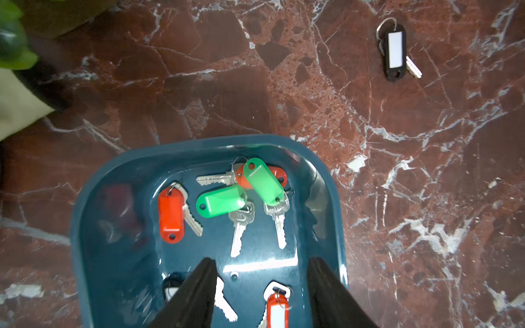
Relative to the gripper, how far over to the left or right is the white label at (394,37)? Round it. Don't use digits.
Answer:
thirteen centimetres to the right
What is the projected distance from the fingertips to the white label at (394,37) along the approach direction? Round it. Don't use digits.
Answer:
fifteen centimetres
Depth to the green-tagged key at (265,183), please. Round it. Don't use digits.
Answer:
seventeen centimetres
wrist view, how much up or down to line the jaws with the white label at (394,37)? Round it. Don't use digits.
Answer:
eleven centimetres up
